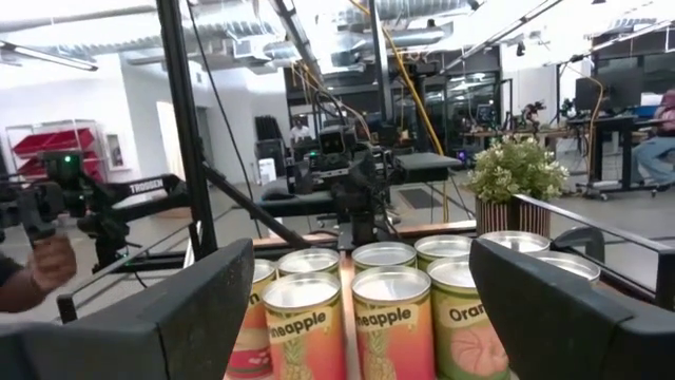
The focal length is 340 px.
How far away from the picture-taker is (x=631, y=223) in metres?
2.846

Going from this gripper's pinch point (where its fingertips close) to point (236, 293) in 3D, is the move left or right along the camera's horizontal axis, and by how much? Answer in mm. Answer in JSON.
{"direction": "left", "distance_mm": 36}

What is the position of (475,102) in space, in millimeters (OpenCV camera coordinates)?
(1918, -1214, 4625)

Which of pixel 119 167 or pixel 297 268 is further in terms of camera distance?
pixel 119 167

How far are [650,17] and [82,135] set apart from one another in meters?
7.181

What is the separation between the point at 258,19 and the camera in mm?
4250

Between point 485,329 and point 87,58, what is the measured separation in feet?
17.790

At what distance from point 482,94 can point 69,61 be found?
208.20 inches

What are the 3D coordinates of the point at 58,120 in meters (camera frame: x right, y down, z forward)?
(-3.445, -0.892, 4.223)

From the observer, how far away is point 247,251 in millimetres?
99

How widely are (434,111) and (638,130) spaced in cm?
227.1

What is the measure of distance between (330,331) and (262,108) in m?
4.861

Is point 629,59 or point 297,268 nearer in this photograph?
point 297,268

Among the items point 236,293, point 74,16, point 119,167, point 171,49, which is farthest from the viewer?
point 119,167

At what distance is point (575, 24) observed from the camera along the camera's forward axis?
4.313m

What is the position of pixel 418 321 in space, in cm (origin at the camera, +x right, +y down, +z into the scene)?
(6.6, 10.2, 26.8)

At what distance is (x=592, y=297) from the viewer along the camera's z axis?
66 mm

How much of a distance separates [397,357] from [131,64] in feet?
17.703

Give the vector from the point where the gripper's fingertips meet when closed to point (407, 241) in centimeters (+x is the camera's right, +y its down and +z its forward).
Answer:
(16.0, 9.5, 68.3)

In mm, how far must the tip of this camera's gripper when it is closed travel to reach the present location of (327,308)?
183

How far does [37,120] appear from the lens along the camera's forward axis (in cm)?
414.0

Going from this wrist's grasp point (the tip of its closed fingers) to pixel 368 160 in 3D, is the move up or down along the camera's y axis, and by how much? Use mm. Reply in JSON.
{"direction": "up", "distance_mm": 73}

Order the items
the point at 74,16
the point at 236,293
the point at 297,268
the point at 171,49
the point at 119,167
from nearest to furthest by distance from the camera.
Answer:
the point at 236,293, the point at 297,268, the point at 171,49, the point at 74,16, the point at 119,167

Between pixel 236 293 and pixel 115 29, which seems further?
pixel 115 29

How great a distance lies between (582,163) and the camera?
13.667ft

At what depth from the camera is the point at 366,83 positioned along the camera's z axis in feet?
15.281

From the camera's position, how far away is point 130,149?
4.536m
